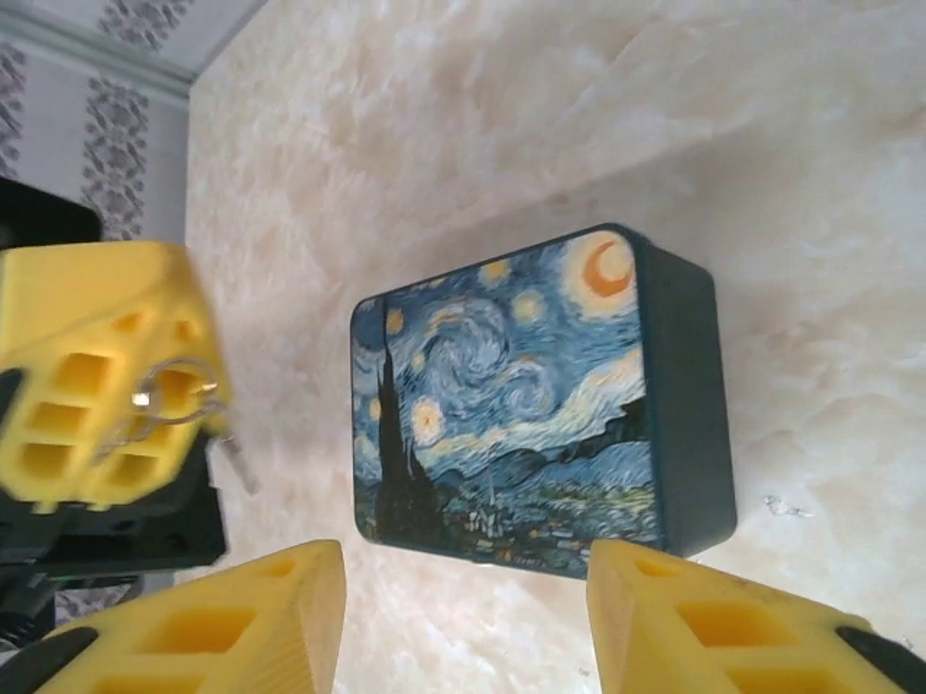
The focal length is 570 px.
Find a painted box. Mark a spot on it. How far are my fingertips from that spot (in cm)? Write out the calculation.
Where the fingertips would meet: pixel (466, 568), depth ~ 9.3 cm
Painted box: pixel (541, 408), depth ~ 22.1 cm
Forward = object depth - fingertip depth = 22.1 - 9.3 = 12.8 cm
Right of the fingertips ~ 3.0 cm
Down from the fingertips ~ -1.4 cm
Total distance = sqrt(forward**2 + right**2 + down**2) = sqrt(12.8**2 + 3.0**2 + (-1.4)**2) = 13.2 cm
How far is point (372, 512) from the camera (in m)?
0.29
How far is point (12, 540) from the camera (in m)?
0.13
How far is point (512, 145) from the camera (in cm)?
34.2
